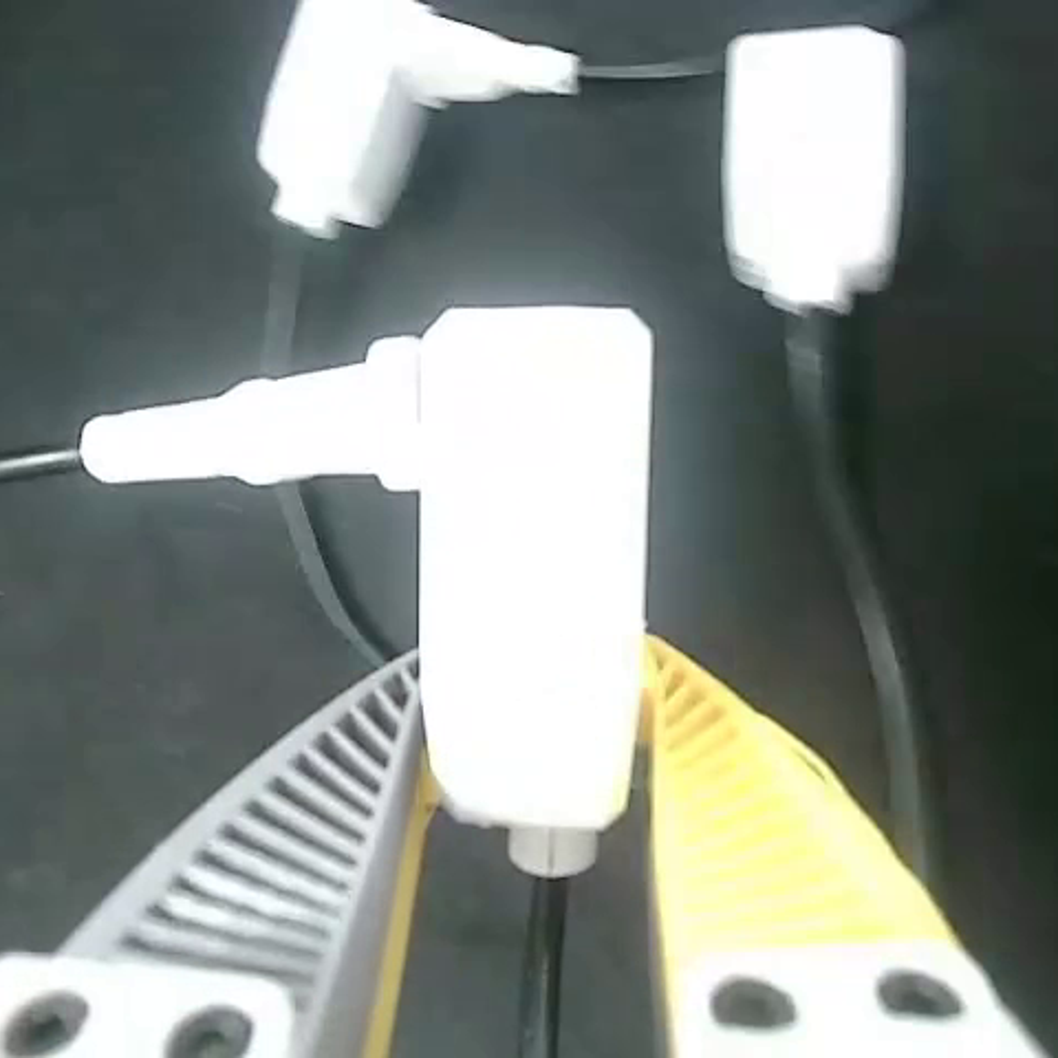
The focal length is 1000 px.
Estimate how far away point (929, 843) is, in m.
0.20
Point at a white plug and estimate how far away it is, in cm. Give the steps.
Pixel: (812, 159)
Edges: (724, 169), (900, 169)
Apparent size = 900 - 724 = 176 px
Real size ≈ 3.6 cm
Depth = focal length × real size / apparent size = 1000 × 3.6 / 176 = 20.5 cm
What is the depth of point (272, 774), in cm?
9.9
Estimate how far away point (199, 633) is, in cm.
24.4
